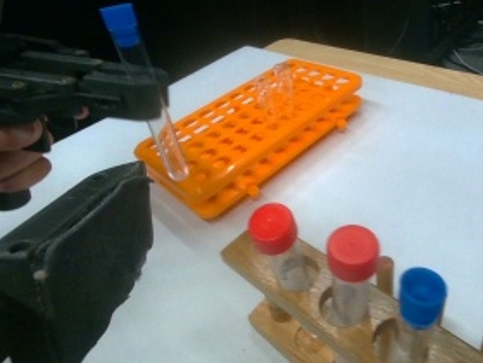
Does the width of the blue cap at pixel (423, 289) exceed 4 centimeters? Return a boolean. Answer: False
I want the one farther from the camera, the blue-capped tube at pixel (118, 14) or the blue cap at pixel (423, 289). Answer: The blue-capped tube.
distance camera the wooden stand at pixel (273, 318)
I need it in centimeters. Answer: Its depth is about 25.0 centimeters.
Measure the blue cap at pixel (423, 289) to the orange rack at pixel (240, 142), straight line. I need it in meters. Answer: Straight line: 0.261 meters.
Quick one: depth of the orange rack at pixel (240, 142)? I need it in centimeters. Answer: I'd say 36.7 centimeters.
